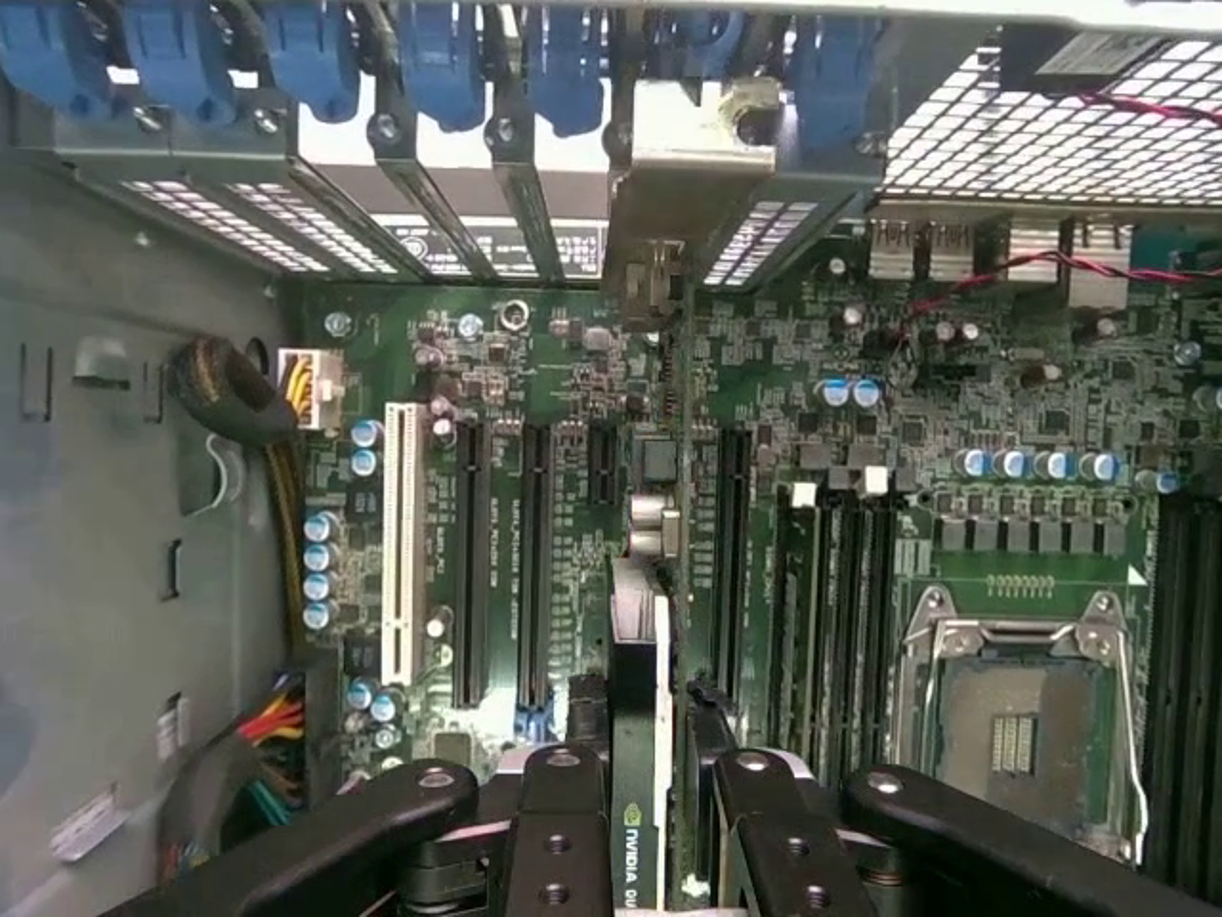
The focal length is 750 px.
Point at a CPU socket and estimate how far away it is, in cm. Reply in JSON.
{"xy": [1012, 717], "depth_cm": 24.2}
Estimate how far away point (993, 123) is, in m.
0.149
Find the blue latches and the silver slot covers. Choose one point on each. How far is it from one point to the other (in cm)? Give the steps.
Blue latches: at (442, 58), depth: about 11.3 cm
Silver slot covers: at (461, 230), depth: about 17.7 cm
Difference across the image: about 1.1 cm
Depth difference = 17.7 - 11.3 = 6.4 cm
Distance = sqrt(difference across the image^2 + depth difference^2) = sqrt(1.1^2 + 6.4^2) = 6.5 cm
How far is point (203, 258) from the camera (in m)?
0.188
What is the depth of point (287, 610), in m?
0.241
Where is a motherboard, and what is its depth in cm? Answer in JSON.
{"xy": [917, 383], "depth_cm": 23.8}
